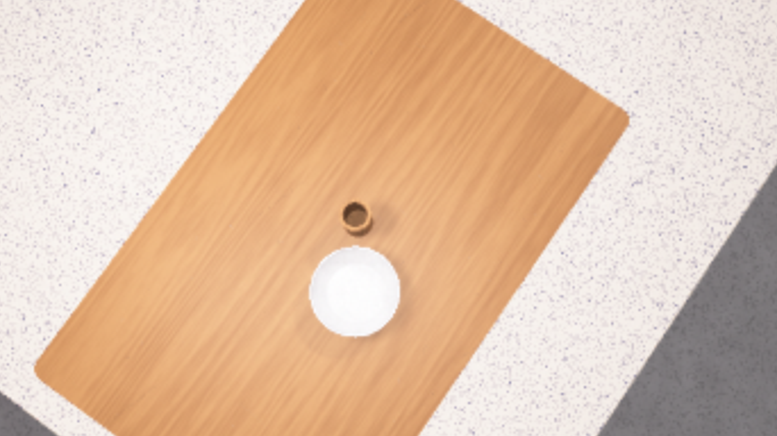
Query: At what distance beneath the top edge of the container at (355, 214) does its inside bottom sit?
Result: 60 mm.
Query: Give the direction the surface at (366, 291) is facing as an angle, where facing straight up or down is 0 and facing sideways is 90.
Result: 0°.
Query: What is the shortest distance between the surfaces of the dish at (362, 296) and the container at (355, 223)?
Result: 15 mm.
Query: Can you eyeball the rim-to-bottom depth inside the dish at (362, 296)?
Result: 29 mm.
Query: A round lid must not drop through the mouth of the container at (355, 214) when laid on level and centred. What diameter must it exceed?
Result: 28 mm.
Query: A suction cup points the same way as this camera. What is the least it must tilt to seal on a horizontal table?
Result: 8°.
